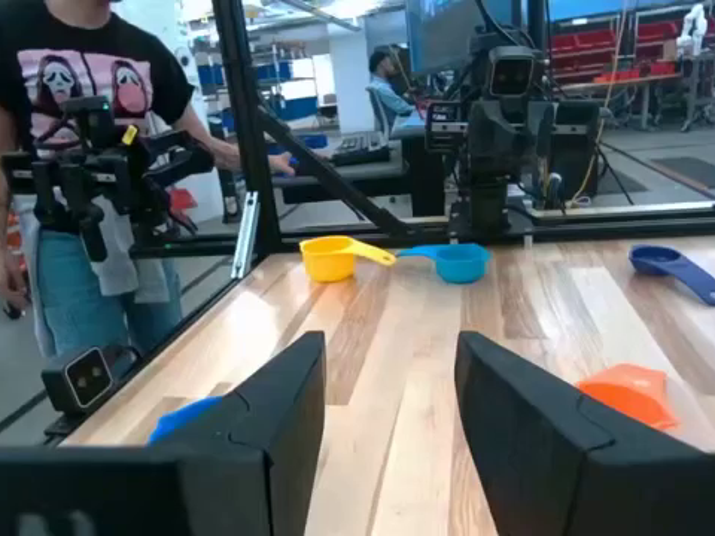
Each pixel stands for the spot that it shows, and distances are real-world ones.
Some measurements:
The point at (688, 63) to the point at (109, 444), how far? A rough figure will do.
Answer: 5628 mm
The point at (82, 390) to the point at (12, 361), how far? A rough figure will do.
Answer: 2433 mm
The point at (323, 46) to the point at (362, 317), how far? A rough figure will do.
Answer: 4267 mm
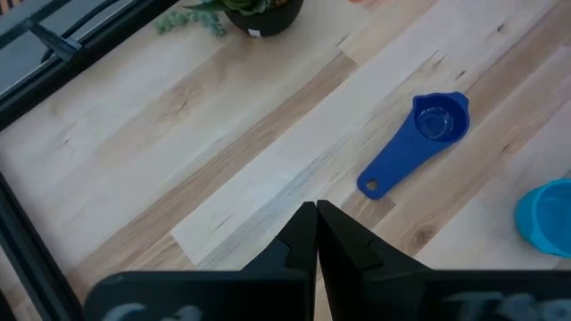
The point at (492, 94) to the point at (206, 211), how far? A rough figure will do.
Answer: 327 mm
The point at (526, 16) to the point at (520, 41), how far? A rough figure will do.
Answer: 36 mm
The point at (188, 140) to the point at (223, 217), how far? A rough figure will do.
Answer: 94 mm
